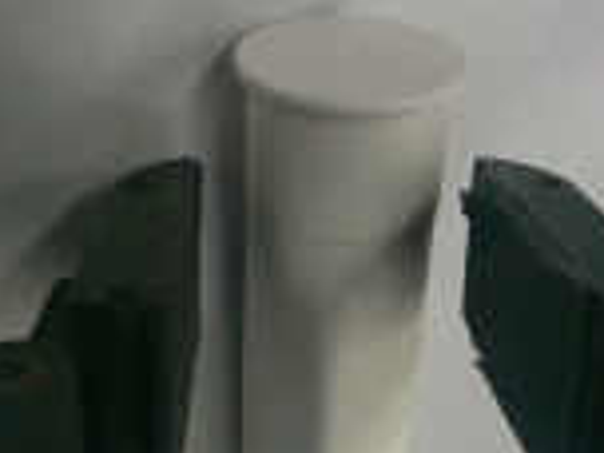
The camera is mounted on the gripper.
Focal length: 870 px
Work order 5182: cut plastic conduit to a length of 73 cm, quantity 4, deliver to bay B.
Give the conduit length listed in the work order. 73 cm
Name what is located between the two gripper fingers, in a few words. A whitish capped cylinder
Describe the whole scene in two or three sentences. A pale, whitish cylinder with a flat round cap stands out against a plain light background. Two dark gripper fingers sit on either side of it, with a gap visible on each side. Soft shadows fall on the background and on the cylinder.
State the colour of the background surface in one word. White
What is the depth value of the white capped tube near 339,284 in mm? about 87 millimeters
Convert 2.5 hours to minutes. 150 minutes
